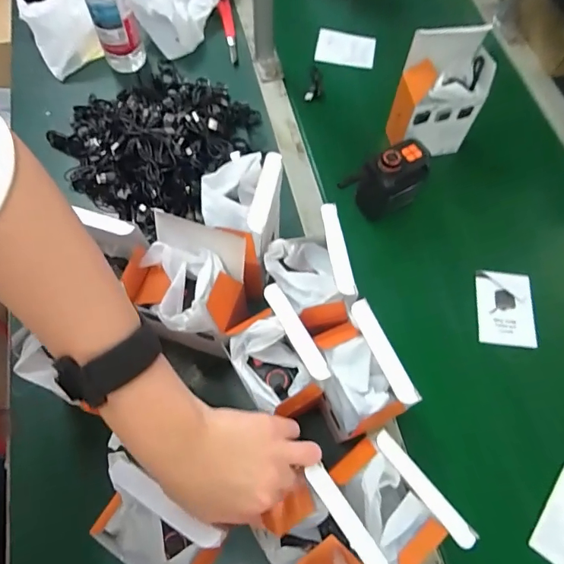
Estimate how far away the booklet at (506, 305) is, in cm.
57.6
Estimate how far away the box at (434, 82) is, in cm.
60.6
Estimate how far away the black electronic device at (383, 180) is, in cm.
58.6
